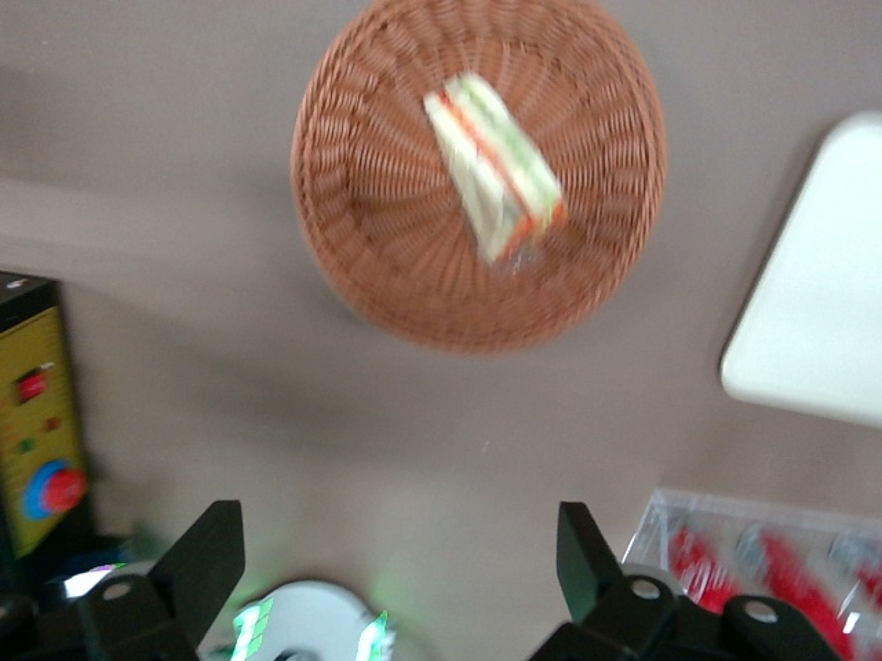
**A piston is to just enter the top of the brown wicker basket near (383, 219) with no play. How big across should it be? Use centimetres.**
28

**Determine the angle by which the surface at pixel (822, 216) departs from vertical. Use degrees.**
88

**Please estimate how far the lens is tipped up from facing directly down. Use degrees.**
24

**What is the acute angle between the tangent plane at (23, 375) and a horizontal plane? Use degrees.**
90

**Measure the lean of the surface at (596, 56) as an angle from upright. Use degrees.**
33

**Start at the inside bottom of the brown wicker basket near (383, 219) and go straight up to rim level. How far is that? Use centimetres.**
4

